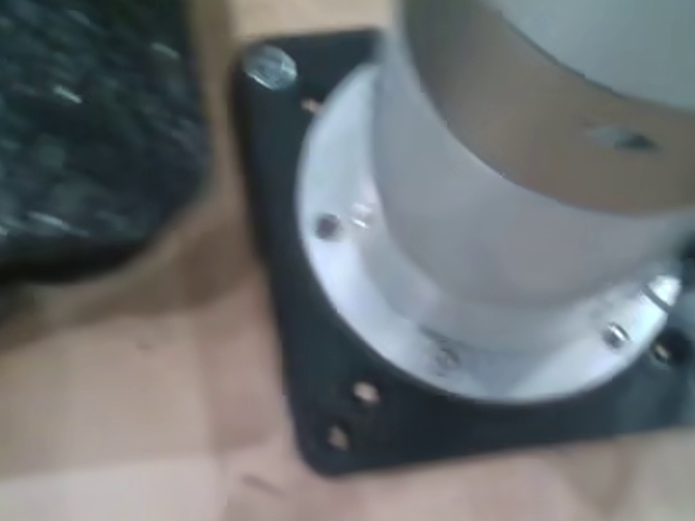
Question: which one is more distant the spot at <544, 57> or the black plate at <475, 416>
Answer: Comparing the black plate at <475, 416> and the spot at <544, 57>, the more distant object is the black plate at <475, 416>.

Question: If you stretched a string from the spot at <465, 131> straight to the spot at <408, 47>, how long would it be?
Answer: The distance separating the spot at <465, 131> and the spot at <408, 47> is roughly 2.8 centimetres.

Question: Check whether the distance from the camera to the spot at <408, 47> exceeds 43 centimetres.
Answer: no

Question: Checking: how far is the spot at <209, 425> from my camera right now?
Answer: The z-distance from the camera to the spot at <209, 425> is 31.8 centimetres.

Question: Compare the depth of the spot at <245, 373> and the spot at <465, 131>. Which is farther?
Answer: Comparing the spot at <465, 131> and the spot at <245, 373>, the more distant object is the spot at <245, 373>.

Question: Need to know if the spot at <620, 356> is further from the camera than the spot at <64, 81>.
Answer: yes

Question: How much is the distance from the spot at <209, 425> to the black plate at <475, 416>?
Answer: The 3D distance between the spot at <209, 425> and the black plate at <475, 416> comes to 8.1 centimetres.

